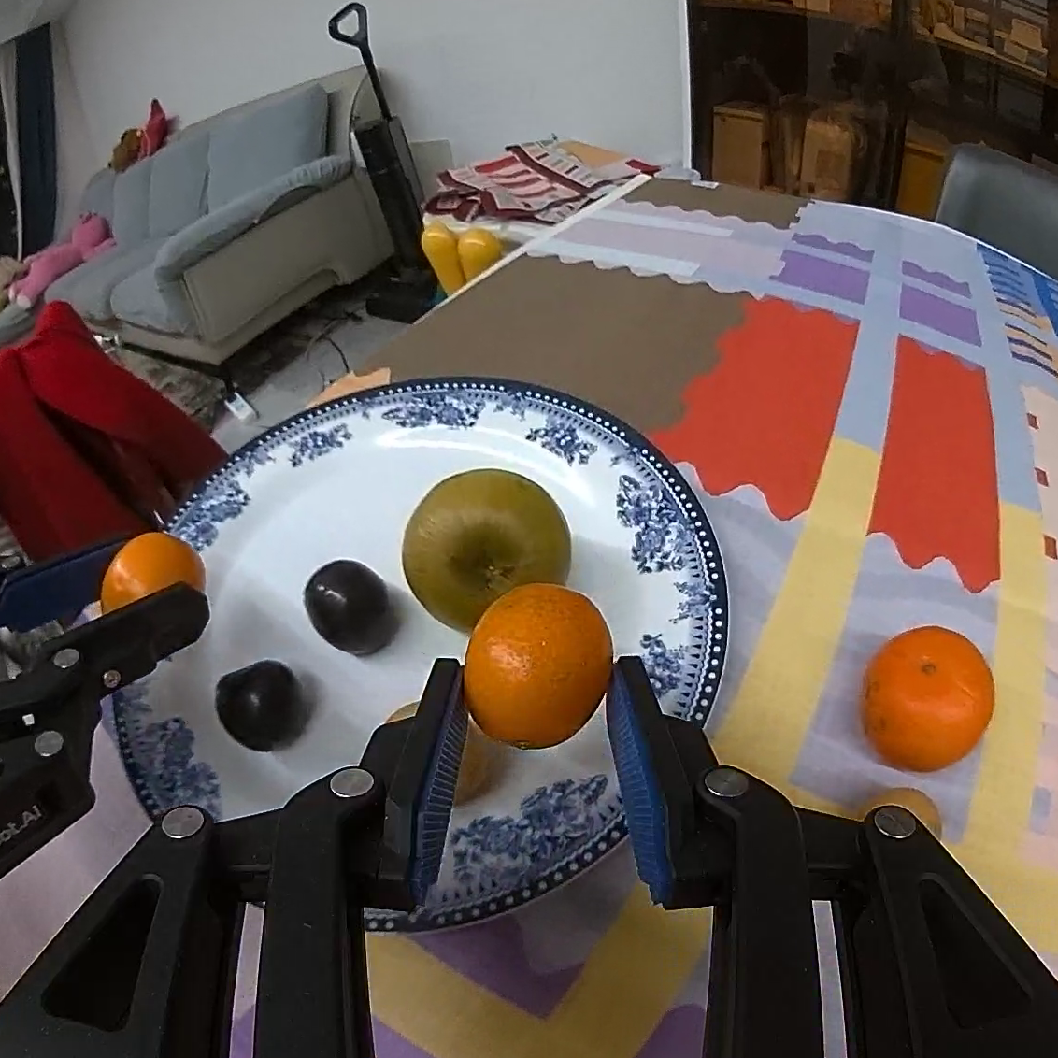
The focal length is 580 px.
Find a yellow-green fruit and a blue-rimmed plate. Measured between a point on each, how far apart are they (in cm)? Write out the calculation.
Yellow-green fruit: pixel (489, 531), depth ≈ 15.3 cm
Blue-rimmed plate: pixel (328, 485), depth ≈ 22.9 cm
Difference in the image plane ≈ 7.6 cm
Depth difference = 22.9 - 15.3 = 7.6 cm
Total distance = √(difference in the image plane² + depth difference²) = √(7.6² + 7.6²) = 10.7 cm
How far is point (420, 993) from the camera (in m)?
0.109
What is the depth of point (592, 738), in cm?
14.7
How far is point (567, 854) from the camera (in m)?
0.122
